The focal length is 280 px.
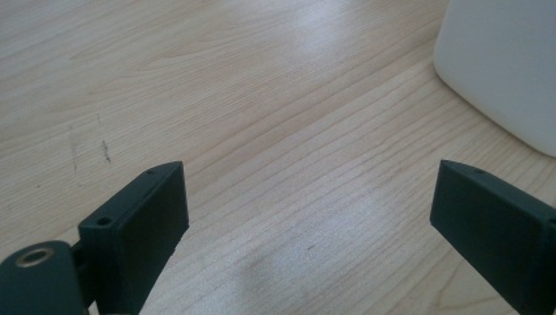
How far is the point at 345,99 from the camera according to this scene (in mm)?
181

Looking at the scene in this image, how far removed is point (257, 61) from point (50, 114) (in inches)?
6.34

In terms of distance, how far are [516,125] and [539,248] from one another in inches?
4.56

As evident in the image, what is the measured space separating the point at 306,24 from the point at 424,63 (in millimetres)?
93

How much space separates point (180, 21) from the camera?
0.819 ft

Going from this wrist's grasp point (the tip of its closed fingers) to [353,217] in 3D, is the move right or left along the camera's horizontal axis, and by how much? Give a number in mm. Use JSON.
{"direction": "right", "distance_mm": 28}

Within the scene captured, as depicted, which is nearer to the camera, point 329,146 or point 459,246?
point 459,246

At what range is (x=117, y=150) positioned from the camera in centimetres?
18.5

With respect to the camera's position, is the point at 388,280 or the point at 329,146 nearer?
the point at 388,280

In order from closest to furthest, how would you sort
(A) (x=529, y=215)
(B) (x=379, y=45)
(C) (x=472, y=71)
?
(A) (x=529, y=215), (C) (x=472, y=71), (B) (x=379, y=45)

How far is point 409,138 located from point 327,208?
0.063 m

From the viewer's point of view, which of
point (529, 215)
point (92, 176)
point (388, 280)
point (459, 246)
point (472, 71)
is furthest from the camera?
point (92, 176)

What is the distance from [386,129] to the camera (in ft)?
0.545

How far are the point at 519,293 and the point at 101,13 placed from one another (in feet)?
1.165

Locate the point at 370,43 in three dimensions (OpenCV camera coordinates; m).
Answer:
(0.067, -0.081, 0.203)

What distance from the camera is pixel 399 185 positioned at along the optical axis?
5.83 inches

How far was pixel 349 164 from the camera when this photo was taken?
6.22 inches

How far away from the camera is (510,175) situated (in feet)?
0.467

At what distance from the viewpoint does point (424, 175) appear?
14.9 cm

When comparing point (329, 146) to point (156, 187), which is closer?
point (156, 187)

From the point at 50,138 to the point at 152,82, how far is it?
0.081m

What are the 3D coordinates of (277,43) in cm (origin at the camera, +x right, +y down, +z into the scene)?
(0.0, -8.6, 21.6)

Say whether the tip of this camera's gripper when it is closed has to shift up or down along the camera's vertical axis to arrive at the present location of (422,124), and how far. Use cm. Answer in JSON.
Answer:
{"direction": "up", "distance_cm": 2.6}

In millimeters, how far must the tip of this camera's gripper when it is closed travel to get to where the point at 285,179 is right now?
47

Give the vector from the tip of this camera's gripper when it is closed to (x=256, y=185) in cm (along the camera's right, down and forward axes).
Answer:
(-2.2, 0.9, 4.7)

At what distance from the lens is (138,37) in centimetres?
24.7

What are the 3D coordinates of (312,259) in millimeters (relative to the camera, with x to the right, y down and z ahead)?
(17, 49, 136)
